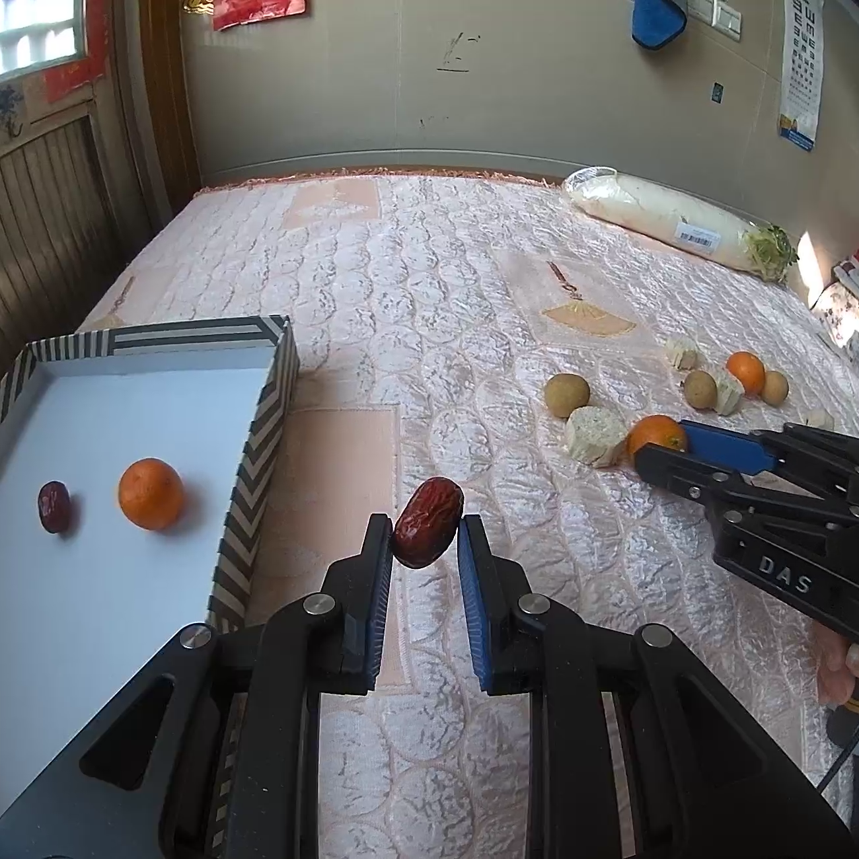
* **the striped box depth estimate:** 0.156m
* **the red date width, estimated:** 0.017m
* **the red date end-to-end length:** 0.029m
